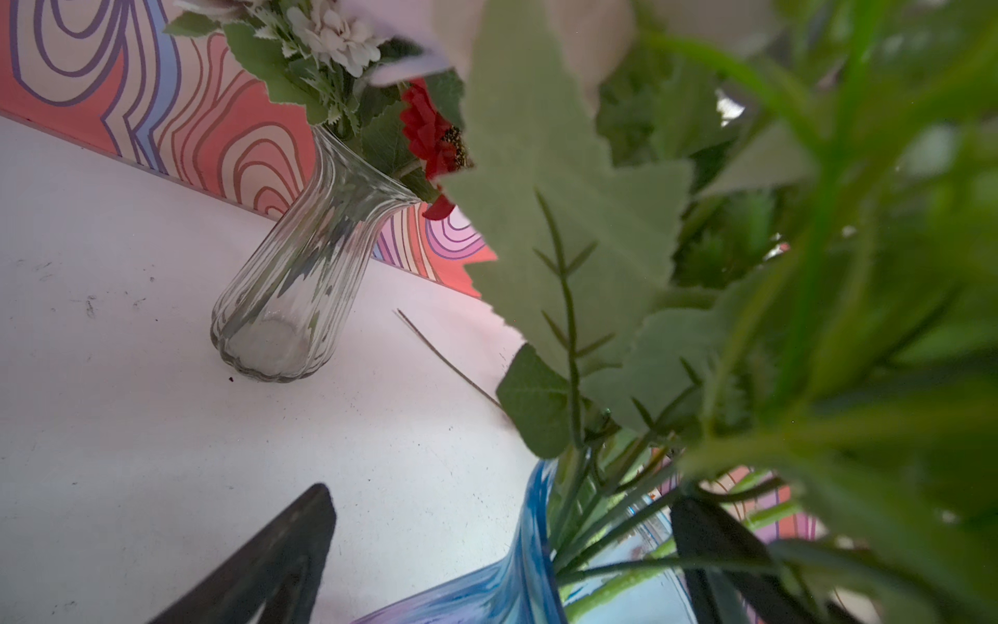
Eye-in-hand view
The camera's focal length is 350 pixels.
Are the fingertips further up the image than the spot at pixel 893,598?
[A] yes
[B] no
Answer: [A] yes
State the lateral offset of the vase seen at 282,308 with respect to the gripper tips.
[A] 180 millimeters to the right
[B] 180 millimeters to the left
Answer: [B] 180 millimeters to the left
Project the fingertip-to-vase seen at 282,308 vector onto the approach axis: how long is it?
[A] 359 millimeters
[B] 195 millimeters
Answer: [B] 195 millimeters
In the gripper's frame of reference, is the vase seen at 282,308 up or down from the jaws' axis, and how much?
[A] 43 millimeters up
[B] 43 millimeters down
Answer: [B] 43 millimeters down
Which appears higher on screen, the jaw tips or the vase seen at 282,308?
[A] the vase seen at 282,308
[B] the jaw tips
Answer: [A] the vase seen at 282,308
